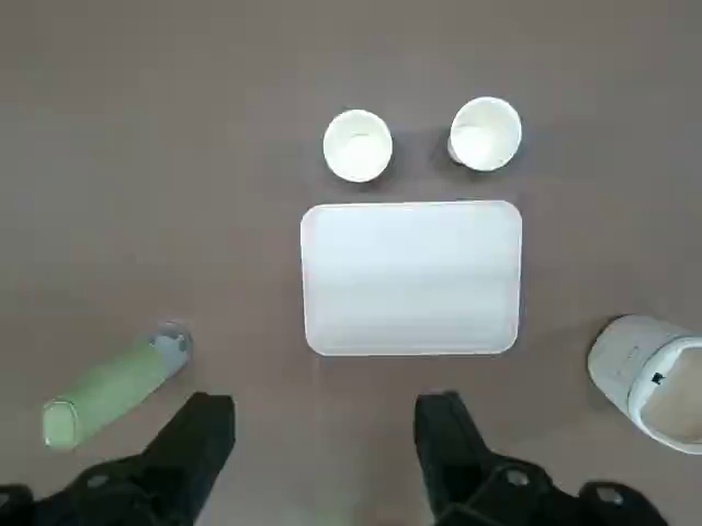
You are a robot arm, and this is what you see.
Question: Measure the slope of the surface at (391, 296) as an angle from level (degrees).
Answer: 0

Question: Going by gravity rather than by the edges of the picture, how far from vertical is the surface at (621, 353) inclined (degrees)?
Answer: 2

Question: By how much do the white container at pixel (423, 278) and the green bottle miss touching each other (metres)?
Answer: 0.176

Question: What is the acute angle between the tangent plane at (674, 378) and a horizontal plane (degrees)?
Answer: 25

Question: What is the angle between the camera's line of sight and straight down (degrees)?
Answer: 10

